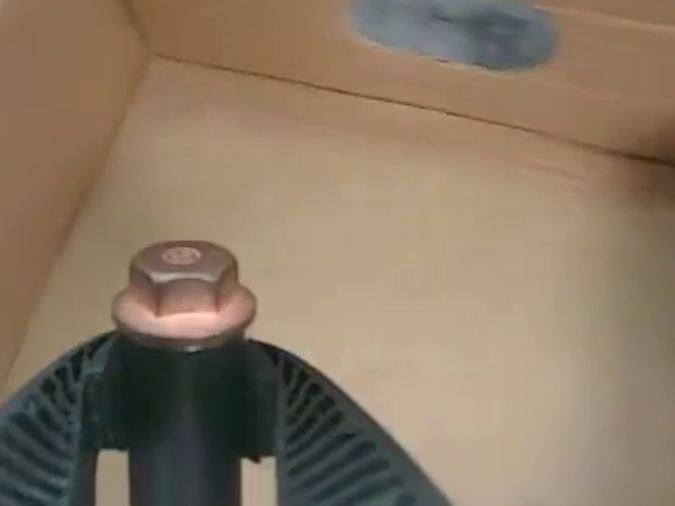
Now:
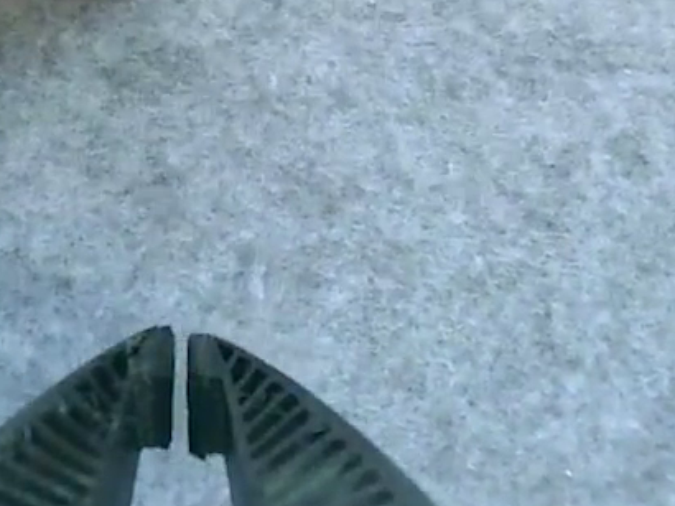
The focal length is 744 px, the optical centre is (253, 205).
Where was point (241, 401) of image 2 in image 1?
on the gripper
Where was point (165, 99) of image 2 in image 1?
out of view
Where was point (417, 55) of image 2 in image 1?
out of view
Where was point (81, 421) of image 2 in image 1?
on the gripper
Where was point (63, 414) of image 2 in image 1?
on the gripper
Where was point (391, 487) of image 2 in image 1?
on the gripper
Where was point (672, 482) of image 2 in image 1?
out of view
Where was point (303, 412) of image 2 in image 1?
on the gripper
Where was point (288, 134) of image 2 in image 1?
out of view
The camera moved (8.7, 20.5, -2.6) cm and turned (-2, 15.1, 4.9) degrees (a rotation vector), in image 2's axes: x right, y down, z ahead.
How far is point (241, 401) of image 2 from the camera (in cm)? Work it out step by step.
Match in image 1: it moves with the camera, so can't triangulate
Estimated depth ~ 11.1 cm
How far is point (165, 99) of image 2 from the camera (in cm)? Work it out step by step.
Match in image 1: out of view, so can't triangulate
Estimated depth ~ 17.8 cm
